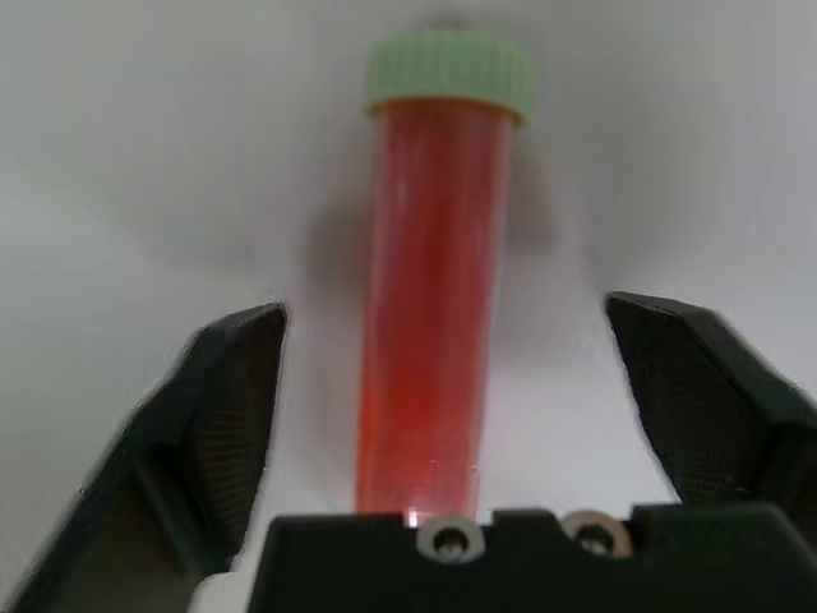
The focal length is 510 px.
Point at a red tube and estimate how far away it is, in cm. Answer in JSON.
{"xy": [441, 160], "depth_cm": 8.7}
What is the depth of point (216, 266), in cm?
11.5
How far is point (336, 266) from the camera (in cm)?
11.4
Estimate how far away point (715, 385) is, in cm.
7.2
